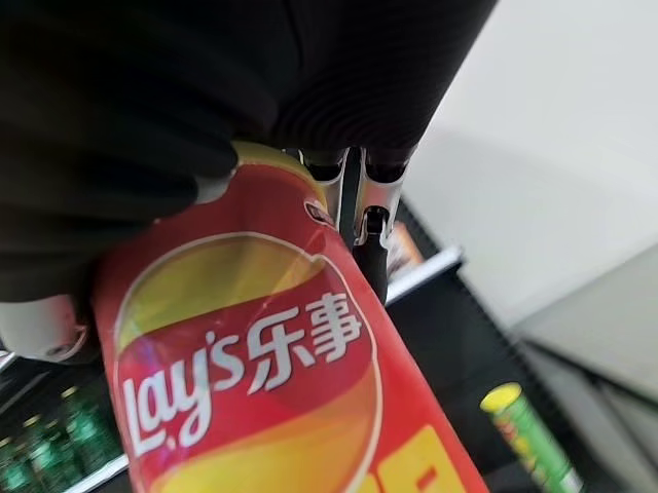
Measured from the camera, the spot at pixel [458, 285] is 75.1 centimetres away.
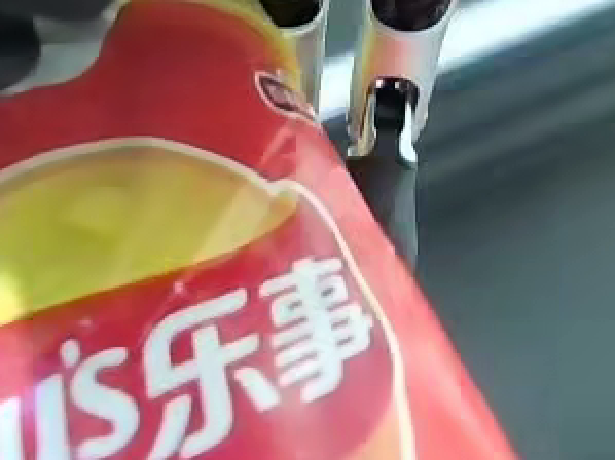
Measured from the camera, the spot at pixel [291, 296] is 7.4 centimetres away.
